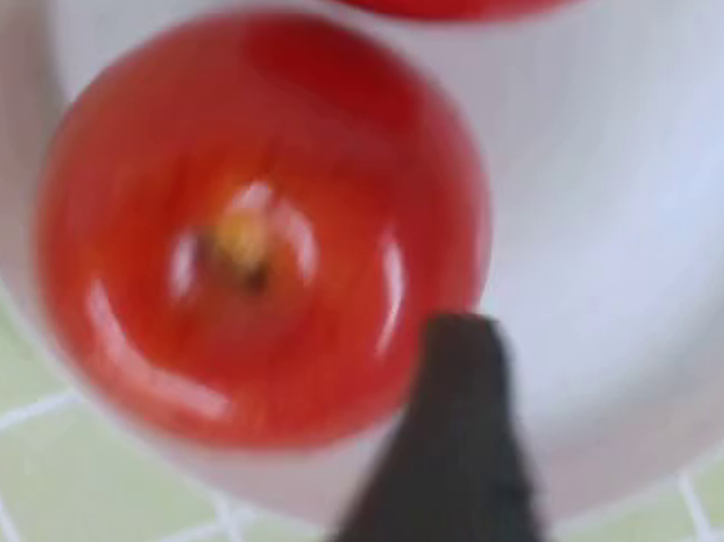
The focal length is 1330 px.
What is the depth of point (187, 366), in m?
0.22
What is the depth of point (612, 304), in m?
0.28
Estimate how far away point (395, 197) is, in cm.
21.2
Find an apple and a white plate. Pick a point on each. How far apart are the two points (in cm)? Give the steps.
Apple: at (264, 209), depth ~ 20.9 cm
White plate: at (696, 136), depth ~ 26.9 cm
Offset in the image plane ~ 8.3 cm
Depth offset = 26.9 - 20.9 = 6.0 cm
Straight-line distance = sqrt(offset in the image plane**2 + depth offset**2) = sqrt(8.3**2 + 6.0**2) = 10.2 cm
